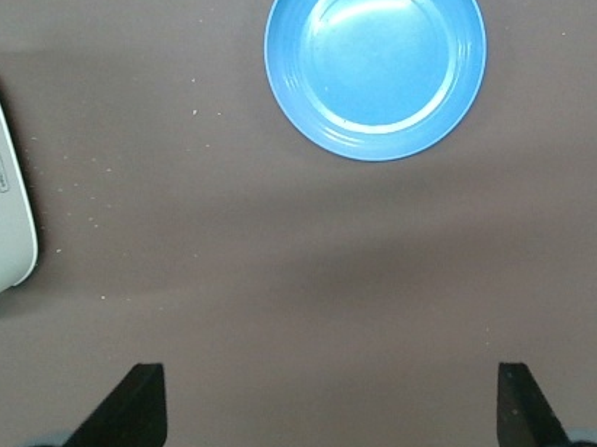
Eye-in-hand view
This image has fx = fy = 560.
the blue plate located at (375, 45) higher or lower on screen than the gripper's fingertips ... higher
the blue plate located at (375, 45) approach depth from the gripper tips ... 0.366 meters
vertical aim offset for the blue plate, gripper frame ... up by 0.137 meters
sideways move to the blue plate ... right by 0.015 meters
